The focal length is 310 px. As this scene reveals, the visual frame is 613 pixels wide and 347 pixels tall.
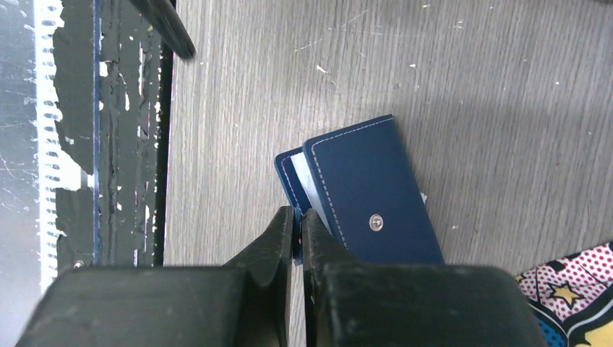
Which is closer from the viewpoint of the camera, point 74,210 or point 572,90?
point 572,90

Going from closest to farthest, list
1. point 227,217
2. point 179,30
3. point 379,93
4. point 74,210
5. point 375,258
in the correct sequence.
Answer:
1. point 179,30
2. point 375,258
3. point 379,93
4. point 227,217
5. point 74,210

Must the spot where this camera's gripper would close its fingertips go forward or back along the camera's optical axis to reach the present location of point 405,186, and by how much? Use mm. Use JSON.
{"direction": "forward", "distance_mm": 25}

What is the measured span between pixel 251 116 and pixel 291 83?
3.7cm

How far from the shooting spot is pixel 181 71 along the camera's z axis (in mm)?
234

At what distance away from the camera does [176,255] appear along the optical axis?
257 millimetres

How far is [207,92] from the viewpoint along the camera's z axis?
0.757 feet

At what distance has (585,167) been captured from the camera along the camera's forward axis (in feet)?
0.570

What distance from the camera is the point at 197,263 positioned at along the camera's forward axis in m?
0.253

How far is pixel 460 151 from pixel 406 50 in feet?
0.229

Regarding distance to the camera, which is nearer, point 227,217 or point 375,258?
point 375,258

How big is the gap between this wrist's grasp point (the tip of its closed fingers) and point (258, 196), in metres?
0.086

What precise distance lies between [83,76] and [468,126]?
29.4cm

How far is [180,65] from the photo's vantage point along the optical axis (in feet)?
0.766

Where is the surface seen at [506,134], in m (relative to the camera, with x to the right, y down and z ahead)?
(0.120, -0.025, 0.182)

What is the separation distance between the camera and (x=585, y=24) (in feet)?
0.545

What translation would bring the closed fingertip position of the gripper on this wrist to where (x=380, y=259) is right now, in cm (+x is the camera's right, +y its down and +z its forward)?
(4.3, 2.4, 1.1)

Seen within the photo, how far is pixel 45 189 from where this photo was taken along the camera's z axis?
28.3cm

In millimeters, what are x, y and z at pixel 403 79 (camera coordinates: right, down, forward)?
(63, -61, 194)

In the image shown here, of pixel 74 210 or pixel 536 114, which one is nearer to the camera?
pixel 536 114

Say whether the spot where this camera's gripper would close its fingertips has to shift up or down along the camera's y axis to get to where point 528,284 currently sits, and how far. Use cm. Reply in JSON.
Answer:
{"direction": "down", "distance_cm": 4.5}

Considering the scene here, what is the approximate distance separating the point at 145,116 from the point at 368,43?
0.178 m

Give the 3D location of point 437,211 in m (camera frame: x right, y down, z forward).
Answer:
(0.086, 0.022, 0.198)

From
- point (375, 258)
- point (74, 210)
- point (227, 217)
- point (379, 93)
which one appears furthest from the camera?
point (74, 210)

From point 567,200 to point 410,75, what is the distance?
116mm

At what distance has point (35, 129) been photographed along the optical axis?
0.908 ft

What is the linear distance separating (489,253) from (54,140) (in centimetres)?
35.4
